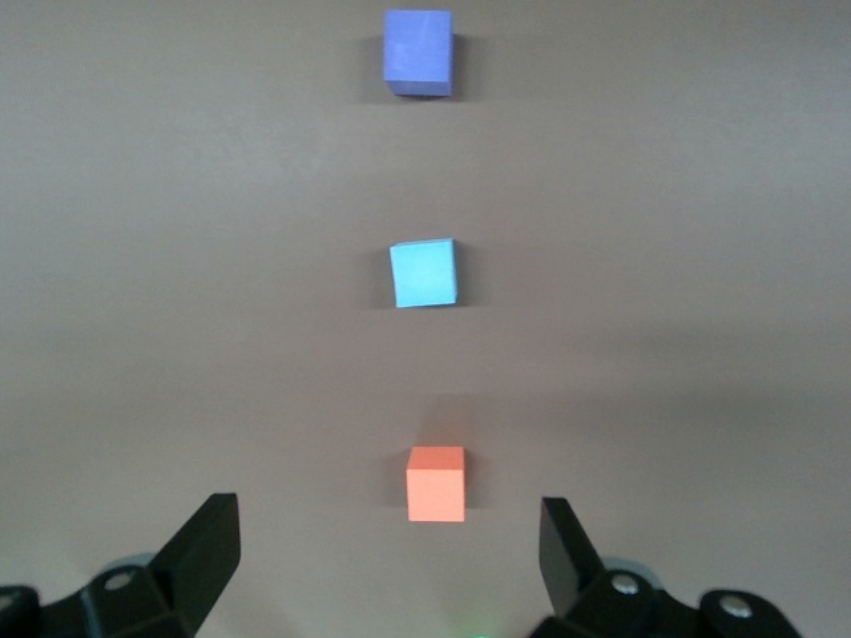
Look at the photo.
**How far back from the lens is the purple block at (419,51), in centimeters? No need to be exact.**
47 cm

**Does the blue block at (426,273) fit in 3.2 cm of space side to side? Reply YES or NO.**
NO

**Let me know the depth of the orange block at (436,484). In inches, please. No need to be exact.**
22 in

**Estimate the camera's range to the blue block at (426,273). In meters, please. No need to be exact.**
0.51 m

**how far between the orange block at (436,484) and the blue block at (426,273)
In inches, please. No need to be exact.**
9 in

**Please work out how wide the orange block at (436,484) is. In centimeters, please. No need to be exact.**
6 cm

